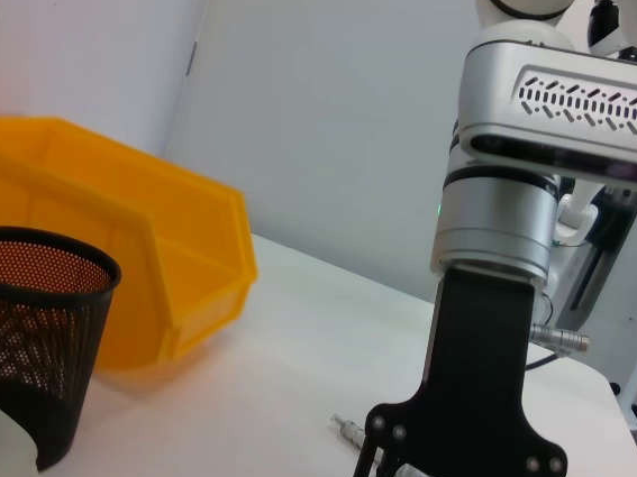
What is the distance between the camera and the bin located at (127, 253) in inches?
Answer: It's roughly 16.7 in from the lens.
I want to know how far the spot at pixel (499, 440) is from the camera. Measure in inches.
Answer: The spot at pixel (499, 440) sits about 10.2 in away.
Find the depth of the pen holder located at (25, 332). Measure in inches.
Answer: Roughly 12.6 in.
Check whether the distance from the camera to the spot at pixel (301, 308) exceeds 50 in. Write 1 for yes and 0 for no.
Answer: 0
